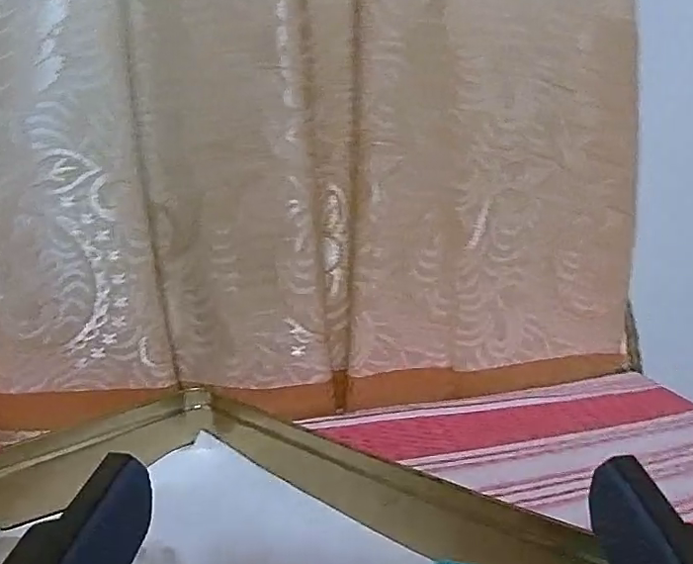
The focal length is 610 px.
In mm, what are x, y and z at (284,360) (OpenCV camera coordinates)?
(-43, 54, 415)

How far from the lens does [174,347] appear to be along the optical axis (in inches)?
15.94

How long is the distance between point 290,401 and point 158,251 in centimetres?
13.9

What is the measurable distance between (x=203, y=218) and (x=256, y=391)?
126 millimetres

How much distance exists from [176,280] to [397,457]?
0.188 meters

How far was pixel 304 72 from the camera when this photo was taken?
0.362 m

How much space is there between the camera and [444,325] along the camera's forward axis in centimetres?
43.4

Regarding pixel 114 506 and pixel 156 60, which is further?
pixel 156 60

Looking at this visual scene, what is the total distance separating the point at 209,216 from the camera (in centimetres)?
39.1

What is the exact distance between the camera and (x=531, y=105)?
397mm

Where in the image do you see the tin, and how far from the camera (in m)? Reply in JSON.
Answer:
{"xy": [441, 503], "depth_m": 0.250}

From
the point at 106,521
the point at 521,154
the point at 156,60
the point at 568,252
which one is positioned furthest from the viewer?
the point at 568,252

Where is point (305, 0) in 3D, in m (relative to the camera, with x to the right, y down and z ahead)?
(-0.026, -0.176, 0.352)

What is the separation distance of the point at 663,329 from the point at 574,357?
17.6 centimetres

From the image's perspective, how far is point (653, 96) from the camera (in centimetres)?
51.9

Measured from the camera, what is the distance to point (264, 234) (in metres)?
0.391

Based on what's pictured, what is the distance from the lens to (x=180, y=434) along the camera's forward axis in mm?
349

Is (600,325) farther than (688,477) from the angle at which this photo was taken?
Yes
